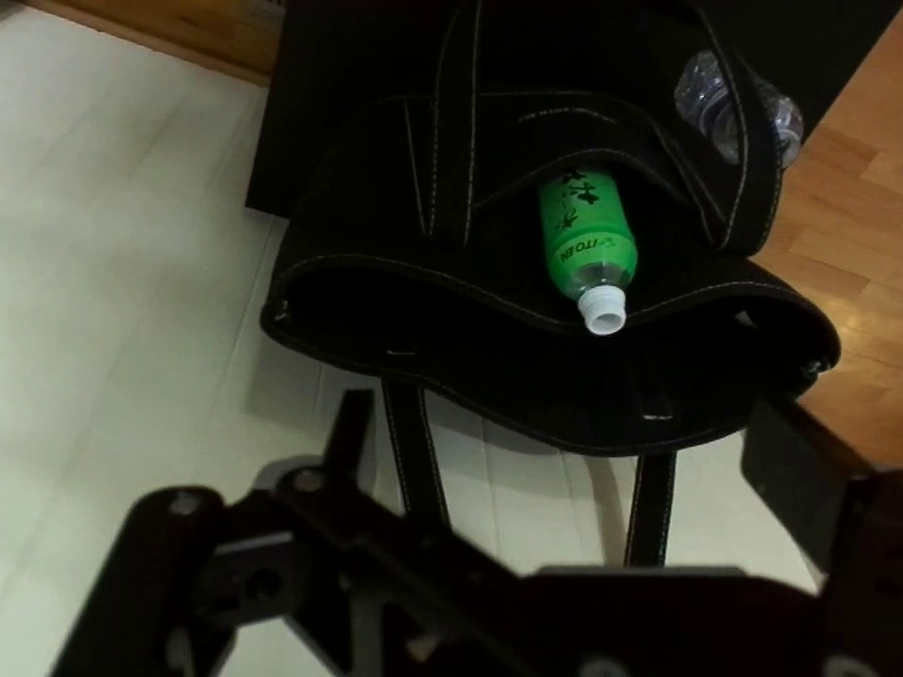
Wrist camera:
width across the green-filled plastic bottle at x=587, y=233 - 6.2 centimeters
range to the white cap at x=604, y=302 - 47.3 centimeters
